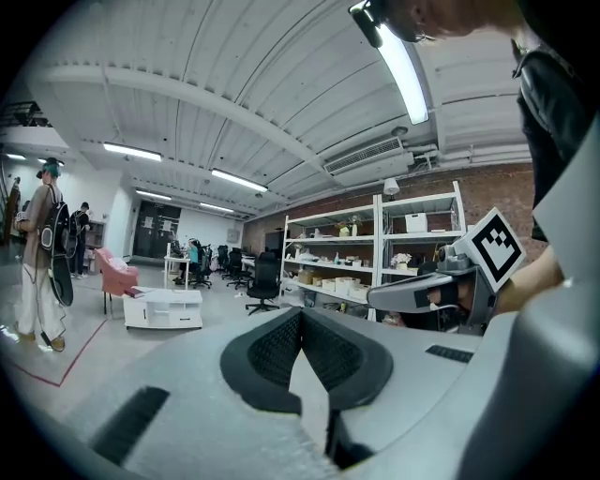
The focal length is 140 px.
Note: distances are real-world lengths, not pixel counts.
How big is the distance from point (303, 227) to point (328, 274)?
1.376m

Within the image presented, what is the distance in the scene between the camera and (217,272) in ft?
19.486

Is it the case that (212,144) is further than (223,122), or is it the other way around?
(212,144)

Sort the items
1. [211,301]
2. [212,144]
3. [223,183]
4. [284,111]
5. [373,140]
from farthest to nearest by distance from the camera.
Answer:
[223,183] > [211,301] > [212,144] > [373,140] > [284,111]

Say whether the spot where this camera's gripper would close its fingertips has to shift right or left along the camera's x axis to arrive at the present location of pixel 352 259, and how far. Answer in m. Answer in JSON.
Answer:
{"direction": "right", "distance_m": 0.812}

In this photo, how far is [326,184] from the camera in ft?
11.039

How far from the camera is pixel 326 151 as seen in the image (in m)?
1.958

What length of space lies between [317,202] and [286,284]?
6.922 ft

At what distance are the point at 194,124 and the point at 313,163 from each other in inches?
82.44

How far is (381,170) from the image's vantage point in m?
2.018

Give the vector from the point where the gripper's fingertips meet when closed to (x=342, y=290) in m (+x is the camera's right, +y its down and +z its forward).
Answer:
(0.627, 0.731, 1.846)

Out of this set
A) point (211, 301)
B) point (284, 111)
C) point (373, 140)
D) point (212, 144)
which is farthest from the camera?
point (211, 301)

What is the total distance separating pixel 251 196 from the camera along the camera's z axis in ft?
14.959

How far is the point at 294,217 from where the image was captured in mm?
4078

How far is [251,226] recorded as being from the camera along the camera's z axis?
6128 mm

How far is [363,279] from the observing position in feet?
7.714

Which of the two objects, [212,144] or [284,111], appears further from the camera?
[212,144]

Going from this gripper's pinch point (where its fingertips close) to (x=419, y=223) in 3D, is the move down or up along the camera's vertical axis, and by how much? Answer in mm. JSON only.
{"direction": "up", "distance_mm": 215}

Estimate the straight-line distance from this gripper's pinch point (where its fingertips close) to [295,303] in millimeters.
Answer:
2849

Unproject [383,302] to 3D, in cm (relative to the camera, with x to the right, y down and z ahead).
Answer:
(9.9, 7.7, 14.3)

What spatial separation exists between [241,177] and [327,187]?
2105 mm

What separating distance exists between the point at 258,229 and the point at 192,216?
285.9 centimetres

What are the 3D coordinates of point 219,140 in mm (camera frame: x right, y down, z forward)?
(-1391, -1696, 1992)

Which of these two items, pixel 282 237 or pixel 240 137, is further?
pixel 282 237

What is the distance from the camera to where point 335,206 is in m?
3.064

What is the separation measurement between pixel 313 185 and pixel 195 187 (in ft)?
12.298

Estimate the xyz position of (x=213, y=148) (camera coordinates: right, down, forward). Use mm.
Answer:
(-1633, -1679, 2178)
